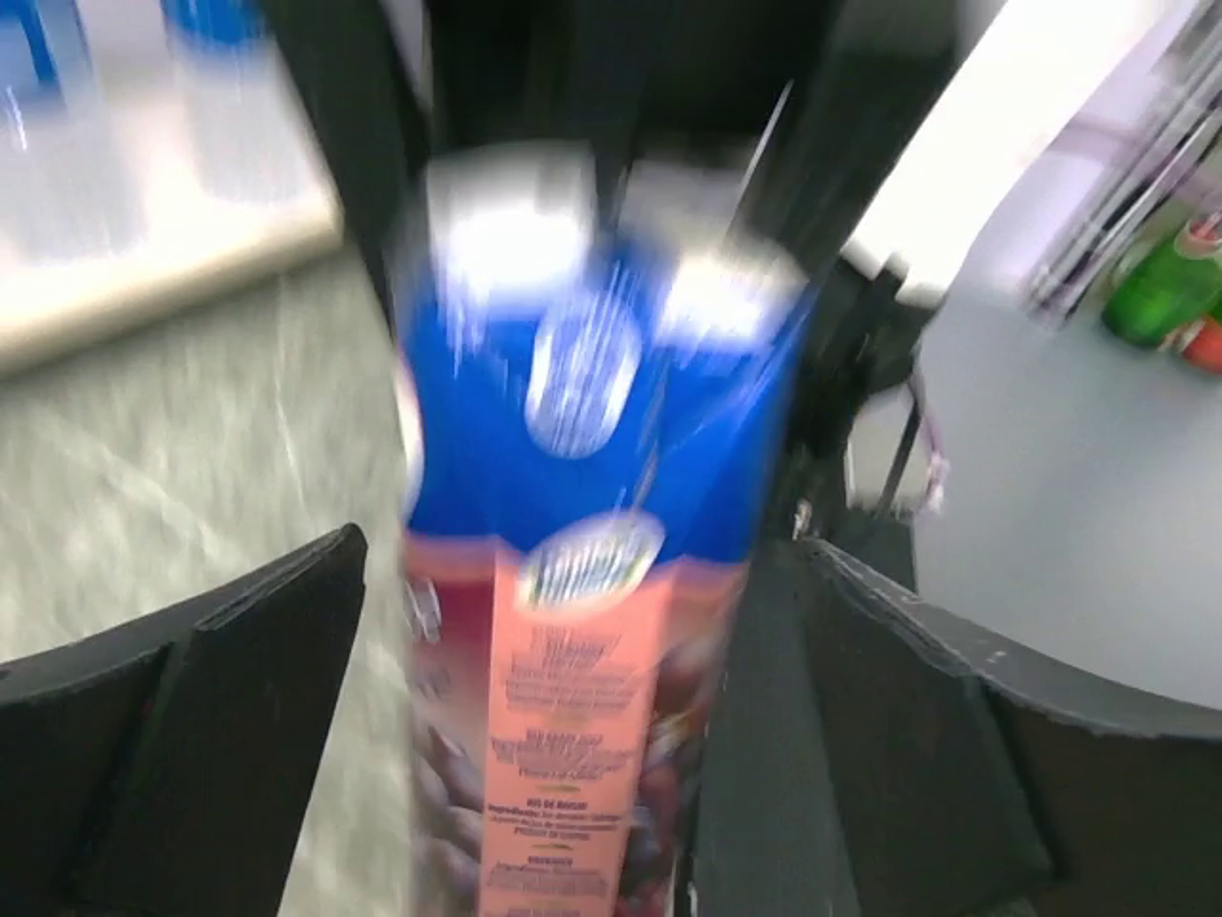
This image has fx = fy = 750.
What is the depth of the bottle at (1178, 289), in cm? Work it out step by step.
Physical span ≈ 7.2 cm
Edge pixels: (1151, 250), (1198, 317)
Span in pixels = √((1198 - 1151)² + (317 - 250)²) = 82 px
Distance from the camera = focal length × physical span / span in pixels = 750 × 7.2 / 82 = 65.9 cm
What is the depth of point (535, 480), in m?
0.12
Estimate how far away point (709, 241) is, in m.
0.12
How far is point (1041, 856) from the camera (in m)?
0.07
